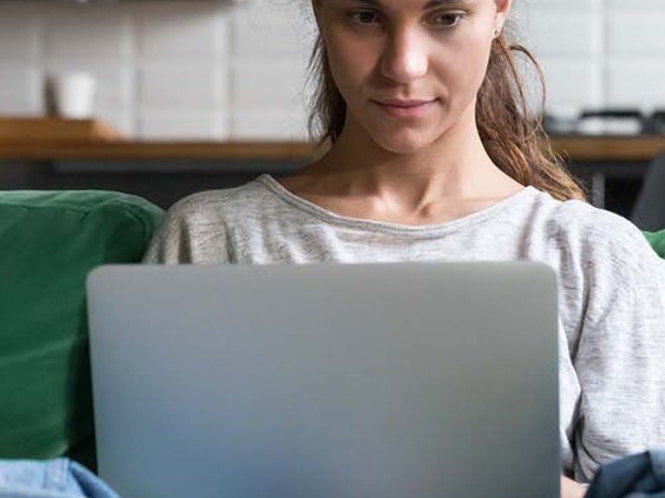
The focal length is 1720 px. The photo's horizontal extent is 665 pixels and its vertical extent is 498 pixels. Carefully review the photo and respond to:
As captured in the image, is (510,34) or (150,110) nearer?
(510,34)

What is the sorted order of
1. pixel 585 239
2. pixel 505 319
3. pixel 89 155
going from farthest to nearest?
1. pixel 89 155
2. pixel 585 239
3. pixel 505 319

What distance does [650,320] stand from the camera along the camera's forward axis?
1520mm

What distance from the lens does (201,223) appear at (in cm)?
166

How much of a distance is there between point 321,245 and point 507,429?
1.35 feet

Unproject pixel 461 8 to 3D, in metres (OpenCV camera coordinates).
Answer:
(0.12, -0.22, 1.58)

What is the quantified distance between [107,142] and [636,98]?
1395 mm

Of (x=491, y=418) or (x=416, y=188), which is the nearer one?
(x=491, y=418)

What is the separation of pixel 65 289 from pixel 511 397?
512 mm

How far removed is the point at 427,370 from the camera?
1.27 m

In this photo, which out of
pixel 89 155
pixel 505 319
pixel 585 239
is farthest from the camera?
pixel 89 155

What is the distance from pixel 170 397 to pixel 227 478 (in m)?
0.08

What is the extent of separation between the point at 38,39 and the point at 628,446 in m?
3.25

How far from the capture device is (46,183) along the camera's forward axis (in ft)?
12.5

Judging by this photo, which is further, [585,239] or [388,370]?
[585,239]

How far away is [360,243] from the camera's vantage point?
1626mm

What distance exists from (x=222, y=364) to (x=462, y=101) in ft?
1.49

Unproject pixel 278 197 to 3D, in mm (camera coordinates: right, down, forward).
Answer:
(-53, -51, 1701)

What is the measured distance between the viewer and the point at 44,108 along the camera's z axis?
4463 mm

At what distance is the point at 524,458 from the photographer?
1277 mm

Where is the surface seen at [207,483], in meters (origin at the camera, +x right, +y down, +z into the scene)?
(-0.09, 0.18, 1.31)

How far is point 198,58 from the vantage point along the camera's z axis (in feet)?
14.6

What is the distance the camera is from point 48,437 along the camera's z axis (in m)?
1.57
